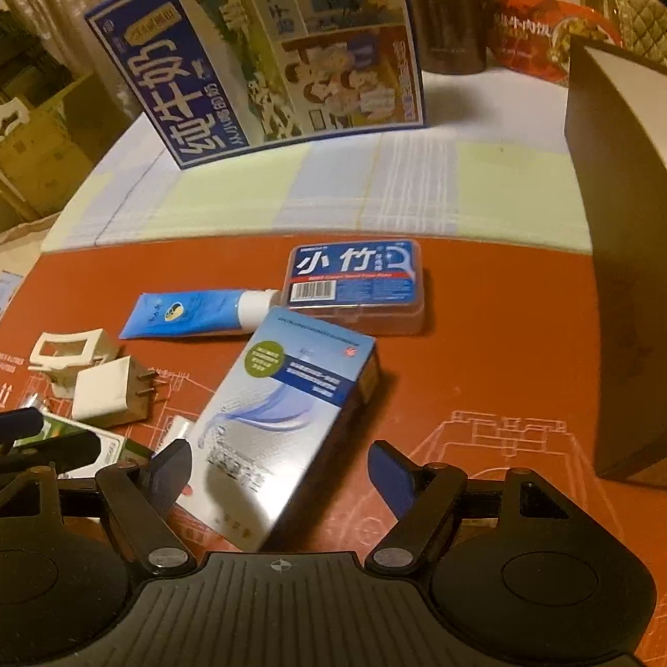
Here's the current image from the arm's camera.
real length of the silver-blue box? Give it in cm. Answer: 11.6 cm
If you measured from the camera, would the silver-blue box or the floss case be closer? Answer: the silver-blue box
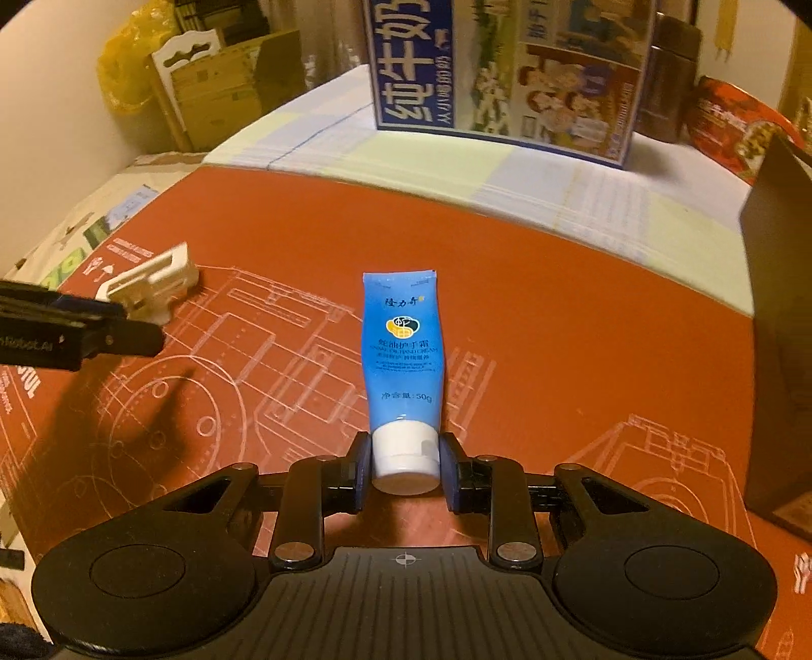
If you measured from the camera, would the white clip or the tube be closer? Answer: the tube
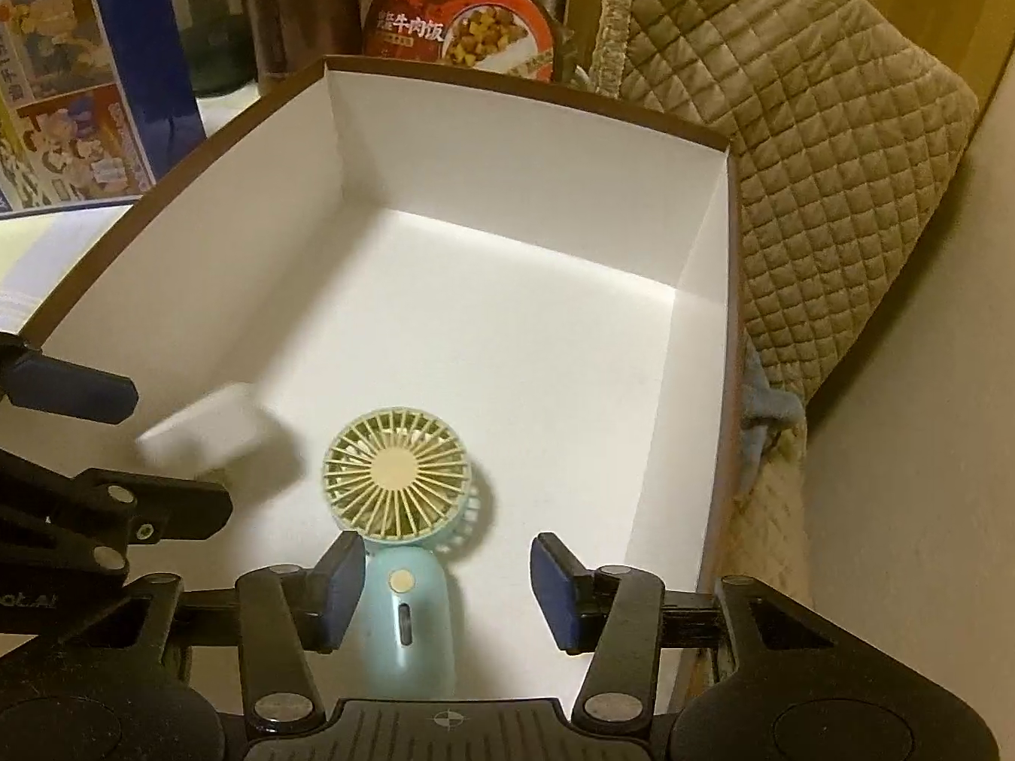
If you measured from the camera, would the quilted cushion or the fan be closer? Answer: the fan
